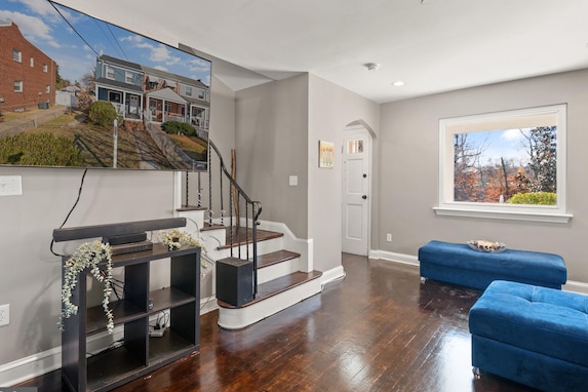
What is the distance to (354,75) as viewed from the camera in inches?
149

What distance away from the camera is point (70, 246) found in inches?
87.0

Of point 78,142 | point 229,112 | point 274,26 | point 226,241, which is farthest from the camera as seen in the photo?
point 229,112

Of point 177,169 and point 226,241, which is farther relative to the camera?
point 226,241

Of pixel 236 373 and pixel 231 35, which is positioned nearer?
pixel 236 373

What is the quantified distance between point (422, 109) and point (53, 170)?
177 inches

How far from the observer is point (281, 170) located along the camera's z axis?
397cm

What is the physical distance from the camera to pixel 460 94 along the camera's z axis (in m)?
4.34

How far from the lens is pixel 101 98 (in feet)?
7.16

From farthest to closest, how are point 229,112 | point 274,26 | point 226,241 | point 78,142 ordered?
point 229,112 > point 226,241 > point 274,26 > point 78,142

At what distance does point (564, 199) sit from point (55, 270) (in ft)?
16.3

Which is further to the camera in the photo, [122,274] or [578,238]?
[578,238]

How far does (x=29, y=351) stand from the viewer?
2.05 metres

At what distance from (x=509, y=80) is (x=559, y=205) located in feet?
5.32

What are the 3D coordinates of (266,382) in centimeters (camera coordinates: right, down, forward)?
(-18, 119, 205)

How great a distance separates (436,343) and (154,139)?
8.99 feet

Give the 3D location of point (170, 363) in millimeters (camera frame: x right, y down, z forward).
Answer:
(-860, 1170, 2234)

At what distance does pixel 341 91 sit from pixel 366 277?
98.8 inches

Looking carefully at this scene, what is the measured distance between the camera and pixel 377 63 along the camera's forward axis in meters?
3.39

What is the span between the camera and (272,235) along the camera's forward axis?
3.81 metres

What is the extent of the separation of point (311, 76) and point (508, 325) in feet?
9.98

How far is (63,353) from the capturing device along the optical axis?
2.08 meters

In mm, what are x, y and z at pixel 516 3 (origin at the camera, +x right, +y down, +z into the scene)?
(1583, -1369, 2233)
